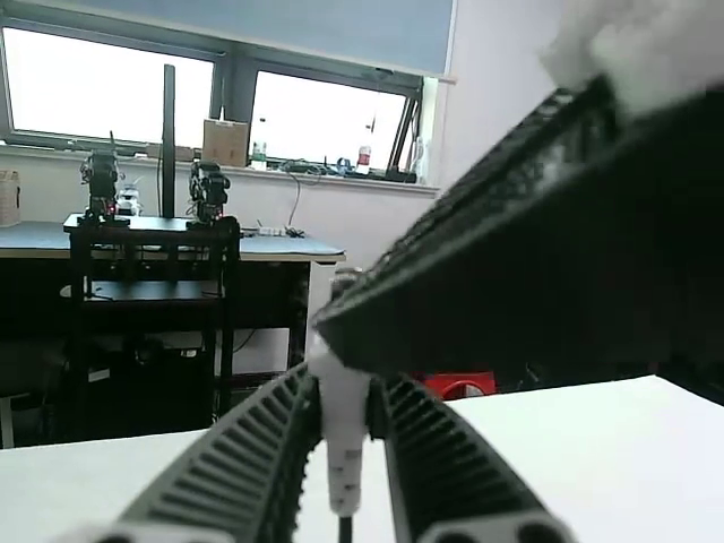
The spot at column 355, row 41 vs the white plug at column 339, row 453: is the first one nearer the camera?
No
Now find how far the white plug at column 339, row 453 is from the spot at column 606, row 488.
Measured point to point, the spot at column 606, row 488 and the white plug at column 339, row 453 are 344 mm apart.
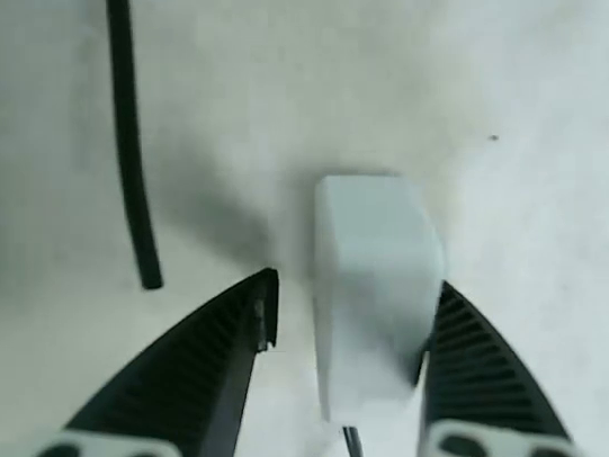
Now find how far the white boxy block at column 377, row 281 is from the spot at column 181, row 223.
Measured point to point, the spot at column 181, row 223 and the white boxy block at column 377, row 281 are 54 mm apart.
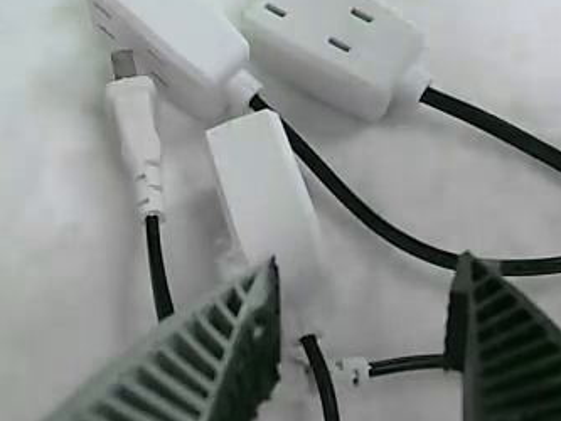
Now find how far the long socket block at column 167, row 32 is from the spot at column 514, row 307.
Measured point to point, the spot at column 514, row 307 and the long socket block at column 167, row 32 are 111 mm apart.
